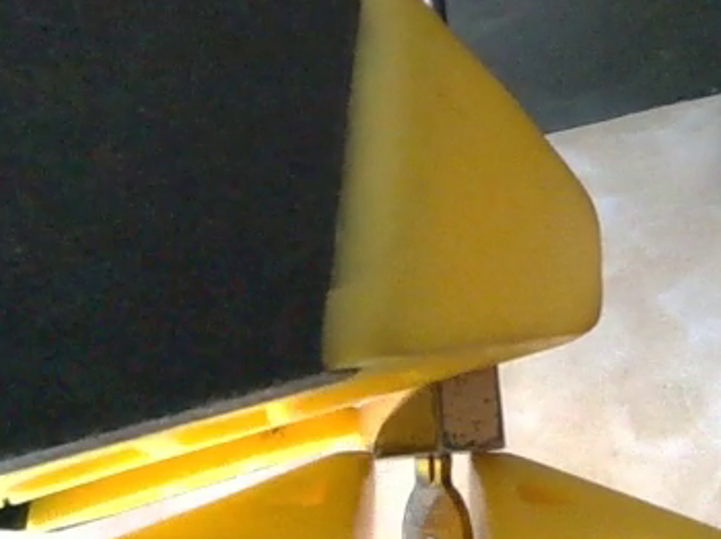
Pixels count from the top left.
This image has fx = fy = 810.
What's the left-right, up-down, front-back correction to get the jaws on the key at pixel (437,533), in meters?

Right by 0.002 meters / down by 0.012 meters / forward by 0.005 meters.

